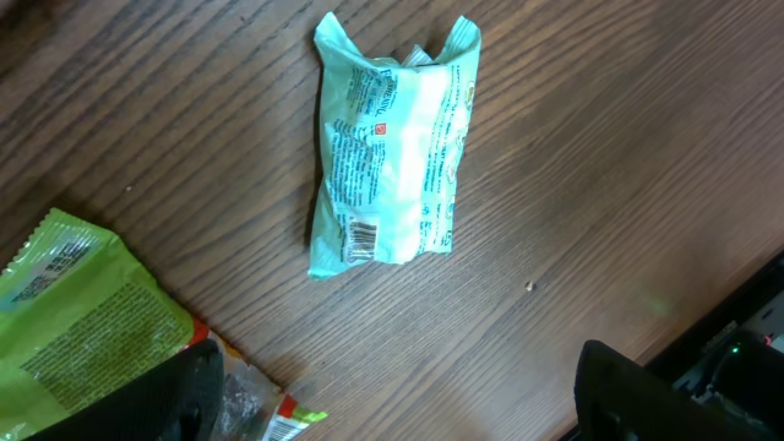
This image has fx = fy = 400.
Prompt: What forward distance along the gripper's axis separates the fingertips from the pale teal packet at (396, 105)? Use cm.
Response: Around 9.7 centimetres to go.

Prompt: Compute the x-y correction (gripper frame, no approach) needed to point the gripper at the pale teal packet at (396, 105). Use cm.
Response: Move the gripper 0.2 centimetres to the right and 4.3 centimetres up.

